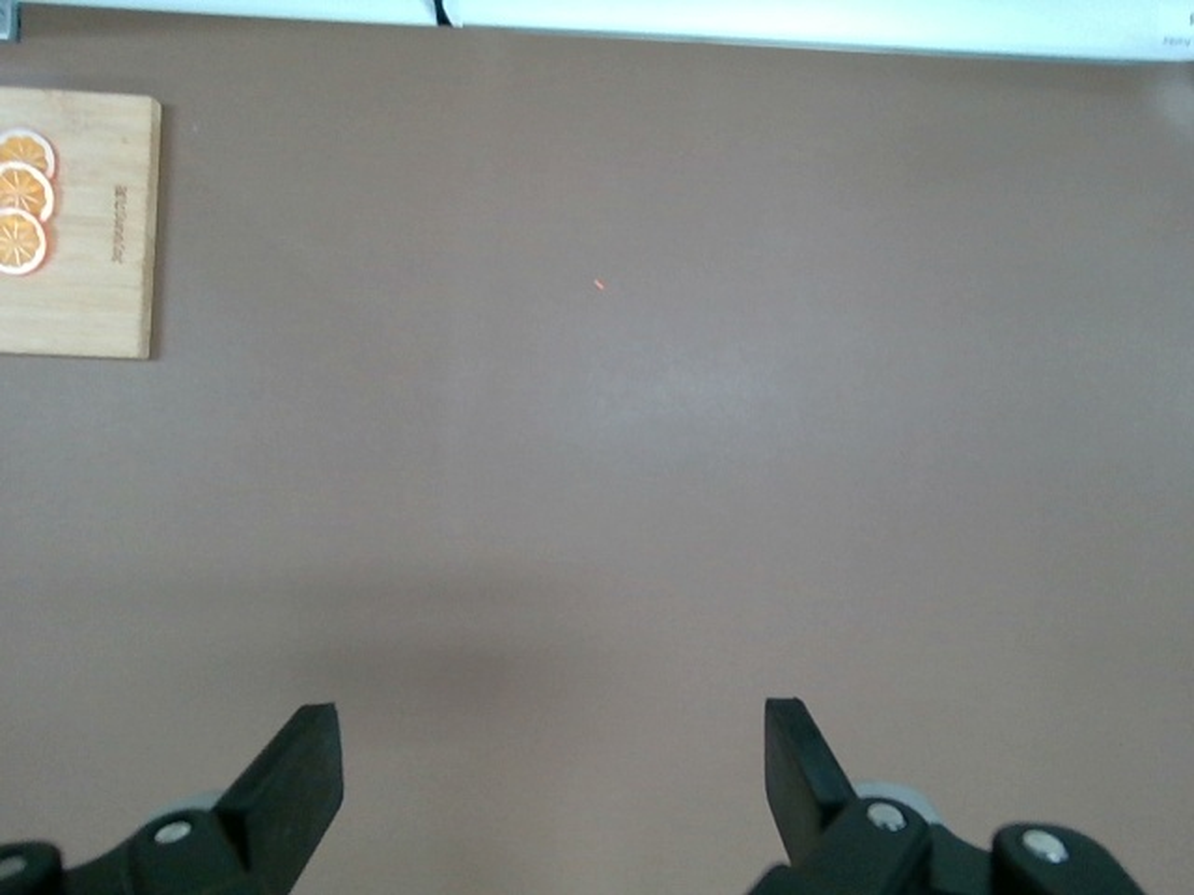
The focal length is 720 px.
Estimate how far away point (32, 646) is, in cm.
65.8
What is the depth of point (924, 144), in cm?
68.7
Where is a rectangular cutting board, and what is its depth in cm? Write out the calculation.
Location: (84, 280)
Endpoints: (71, 355), (81, 92)
Size in pixels = √((81 - 71)² + (355 - 92)²) = 263 px
True size ≈ 23.9 cm
Distance from the camera = focal length · true size / size in pixels = 720 · 23.9 / 263 = 65.4 cm
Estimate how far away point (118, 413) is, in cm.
66.2
